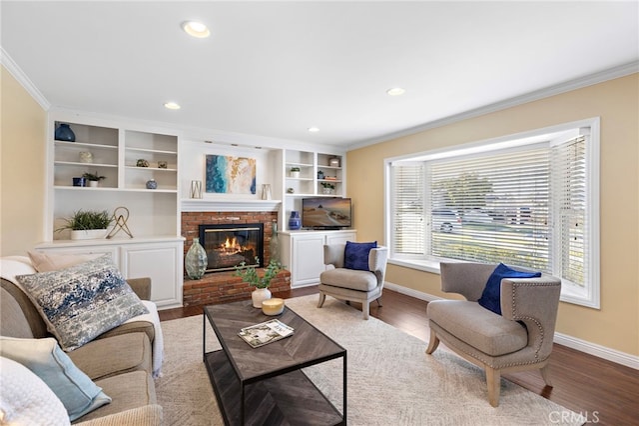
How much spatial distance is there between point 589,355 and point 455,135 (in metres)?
2.55

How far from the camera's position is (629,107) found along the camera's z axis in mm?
2379

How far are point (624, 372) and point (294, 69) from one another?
3522 mm

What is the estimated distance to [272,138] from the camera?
4.79 m

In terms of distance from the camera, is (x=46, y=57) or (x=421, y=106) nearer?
(x=46, y=57)

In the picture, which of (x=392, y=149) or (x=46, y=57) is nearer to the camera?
(x=46, y=57)

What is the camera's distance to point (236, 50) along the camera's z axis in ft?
6.98

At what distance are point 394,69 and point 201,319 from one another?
3.21 meters

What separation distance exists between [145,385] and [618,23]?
3.33 m

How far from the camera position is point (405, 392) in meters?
2.03

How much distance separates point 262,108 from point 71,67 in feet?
5.47

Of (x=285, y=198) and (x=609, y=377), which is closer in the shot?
(x=609, y=377)

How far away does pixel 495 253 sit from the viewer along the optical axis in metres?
3.61

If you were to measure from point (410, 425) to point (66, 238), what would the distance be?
166 inches

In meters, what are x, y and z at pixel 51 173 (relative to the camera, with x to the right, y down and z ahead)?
(-3.06, -0.45, 3.37)

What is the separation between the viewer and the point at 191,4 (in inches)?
65.1

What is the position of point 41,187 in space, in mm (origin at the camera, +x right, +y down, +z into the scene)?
(-3013, -276, 3203)

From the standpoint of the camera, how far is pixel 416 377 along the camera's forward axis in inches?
86.8

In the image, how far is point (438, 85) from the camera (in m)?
2.71

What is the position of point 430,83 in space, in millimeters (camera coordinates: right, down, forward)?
(1005, -1168, 2670)

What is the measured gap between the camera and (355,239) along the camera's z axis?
530 cm

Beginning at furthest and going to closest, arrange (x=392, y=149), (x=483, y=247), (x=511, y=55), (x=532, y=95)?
(x=392, y=149) → (x=483, y=247) → (x=532, y=95) → (x=511, y=55)

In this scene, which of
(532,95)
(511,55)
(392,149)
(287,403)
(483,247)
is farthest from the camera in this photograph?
(392,149)
